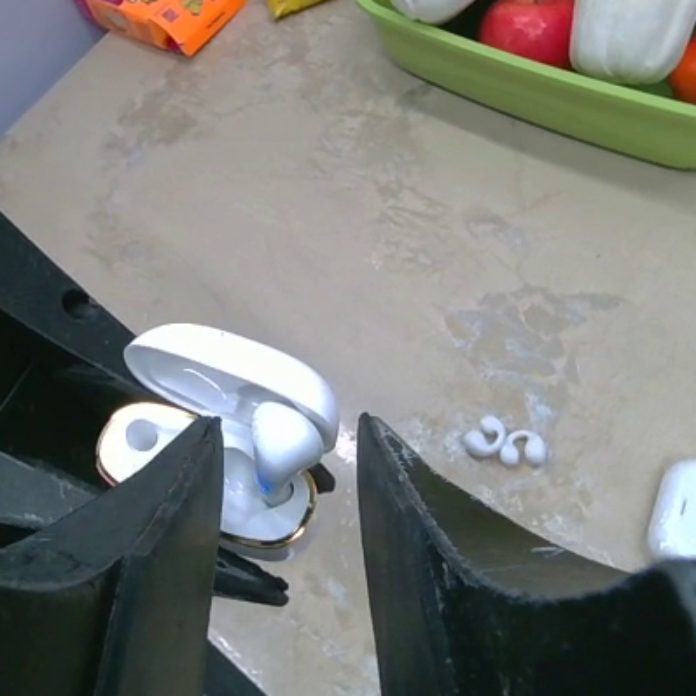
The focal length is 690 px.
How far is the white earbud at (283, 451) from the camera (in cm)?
14.6
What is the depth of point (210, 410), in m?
0.16
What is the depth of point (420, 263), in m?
0.51
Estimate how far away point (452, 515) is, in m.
0.09
